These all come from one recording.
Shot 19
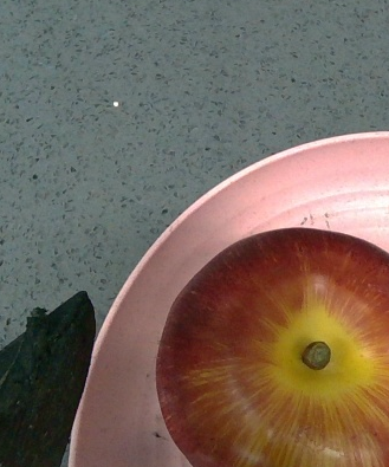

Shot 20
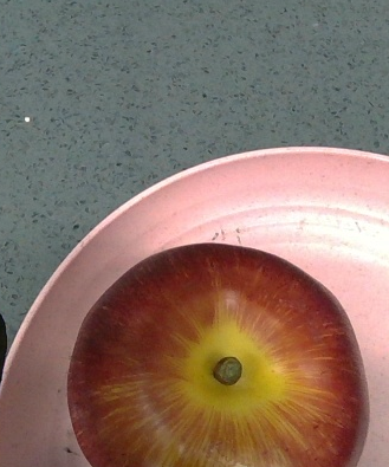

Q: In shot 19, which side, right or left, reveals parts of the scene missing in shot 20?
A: Left.
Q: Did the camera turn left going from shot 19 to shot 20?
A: No.
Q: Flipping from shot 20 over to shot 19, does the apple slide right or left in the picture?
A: Right.
